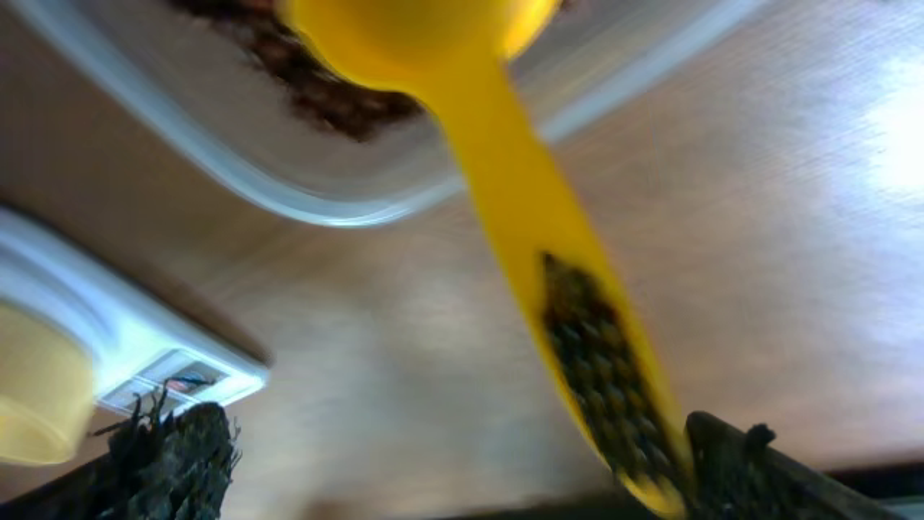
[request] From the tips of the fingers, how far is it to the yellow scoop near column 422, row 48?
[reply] ~0.078 meters.
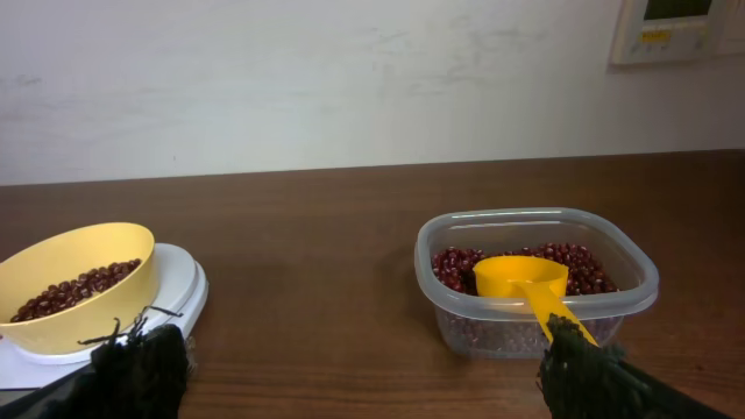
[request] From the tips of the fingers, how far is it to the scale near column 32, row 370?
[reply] ~0.320 meters.
